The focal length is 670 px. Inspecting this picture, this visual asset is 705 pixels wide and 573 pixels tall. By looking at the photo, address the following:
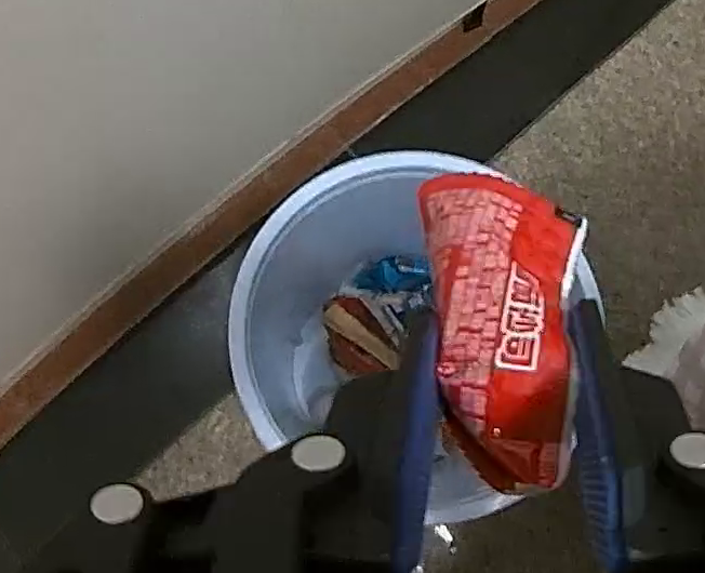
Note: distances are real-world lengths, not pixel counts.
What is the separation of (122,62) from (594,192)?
54.5cm

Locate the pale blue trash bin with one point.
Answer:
(279, 291)

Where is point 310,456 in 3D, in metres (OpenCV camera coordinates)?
(-0.006, 0.022, 0.084)

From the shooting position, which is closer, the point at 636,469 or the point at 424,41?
the point at 636,469

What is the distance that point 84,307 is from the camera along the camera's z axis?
1.962 ft

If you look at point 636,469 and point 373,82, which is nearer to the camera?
point 636,469

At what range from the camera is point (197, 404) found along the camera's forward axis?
2.105 ft

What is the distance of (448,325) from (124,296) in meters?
0.581

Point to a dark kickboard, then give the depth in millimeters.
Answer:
(495, 85), 743 millimeters

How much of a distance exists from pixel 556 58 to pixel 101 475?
2.310 ft

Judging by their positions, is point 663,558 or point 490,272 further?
point 490,272

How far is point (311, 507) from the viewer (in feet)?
0.258

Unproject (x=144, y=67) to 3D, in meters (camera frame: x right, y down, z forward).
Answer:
(-0.131, -0.125, 0.376)

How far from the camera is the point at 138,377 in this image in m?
0.643

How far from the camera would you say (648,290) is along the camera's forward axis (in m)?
0.691

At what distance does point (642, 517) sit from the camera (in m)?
0.071

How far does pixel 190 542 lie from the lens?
0.248 ft

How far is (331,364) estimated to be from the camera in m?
0.632

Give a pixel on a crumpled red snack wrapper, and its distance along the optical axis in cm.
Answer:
(503, 302), 11.0 cm

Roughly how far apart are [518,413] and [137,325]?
0.602 m
